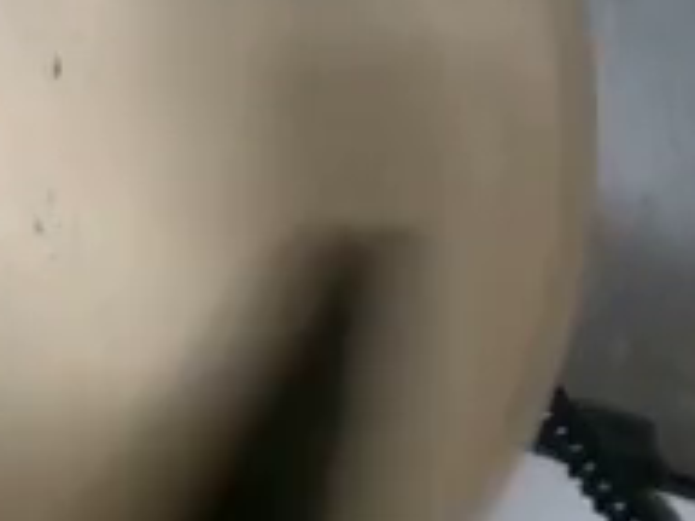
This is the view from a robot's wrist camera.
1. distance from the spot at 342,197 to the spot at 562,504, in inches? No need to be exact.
15
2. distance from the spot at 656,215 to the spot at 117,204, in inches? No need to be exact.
23
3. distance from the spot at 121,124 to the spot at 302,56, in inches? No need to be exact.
1
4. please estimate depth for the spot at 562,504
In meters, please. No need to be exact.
0.50
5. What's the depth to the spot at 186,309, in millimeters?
171
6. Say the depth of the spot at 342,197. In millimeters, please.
159
